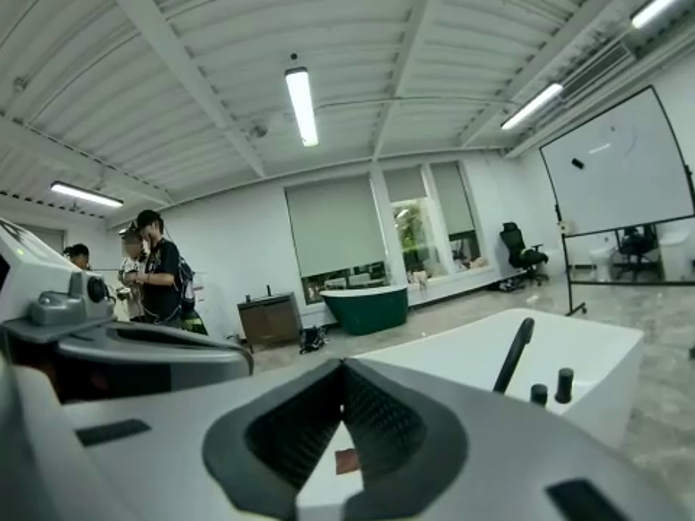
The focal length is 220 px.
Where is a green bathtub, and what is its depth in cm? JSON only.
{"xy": [374, 308], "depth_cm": 283.5}
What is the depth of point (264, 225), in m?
3.557
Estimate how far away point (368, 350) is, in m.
2.338
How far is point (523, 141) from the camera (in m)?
3.225
